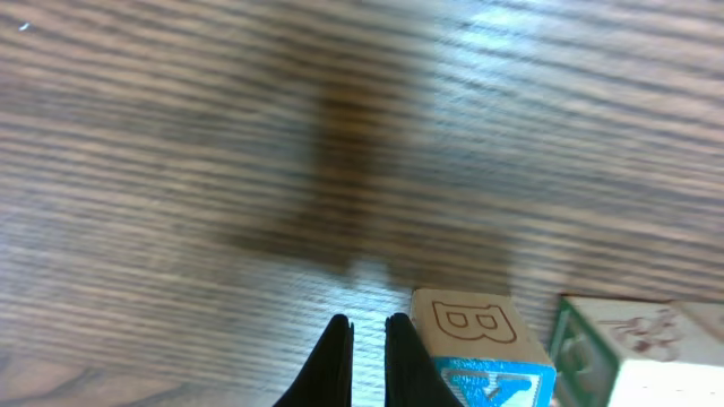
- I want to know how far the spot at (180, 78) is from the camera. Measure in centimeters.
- About 9.6 centimeters.
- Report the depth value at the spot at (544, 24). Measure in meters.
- Roughly 0.089 meters.
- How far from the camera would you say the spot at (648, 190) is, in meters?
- Roughly 0.099 meters from the viewpoint.
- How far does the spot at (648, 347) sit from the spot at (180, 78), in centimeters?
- About 13.5 centimeters, straight-line.
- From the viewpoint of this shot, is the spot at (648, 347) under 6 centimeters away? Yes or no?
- No
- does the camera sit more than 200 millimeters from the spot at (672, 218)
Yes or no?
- No
